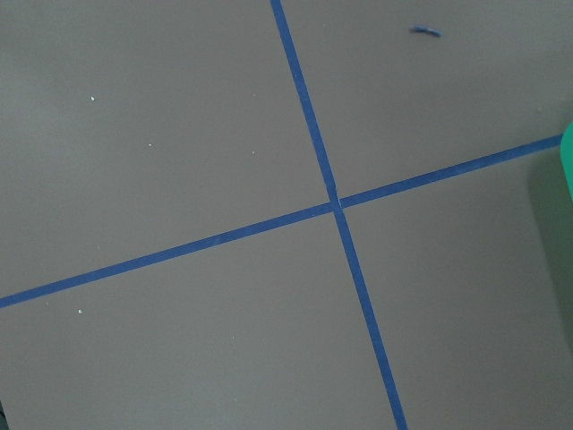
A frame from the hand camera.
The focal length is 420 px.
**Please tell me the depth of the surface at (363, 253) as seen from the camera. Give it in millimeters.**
approx. 392 millimeters

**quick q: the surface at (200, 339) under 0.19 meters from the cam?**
no

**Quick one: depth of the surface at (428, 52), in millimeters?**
approx. 380 millimeters

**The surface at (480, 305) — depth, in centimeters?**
approx. 38.9 centimeters

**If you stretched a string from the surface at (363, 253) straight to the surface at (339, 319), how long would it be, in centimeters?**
approx. 6.7 centimeters

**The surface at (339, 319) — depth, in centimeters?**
approx. 39.7 centimeters

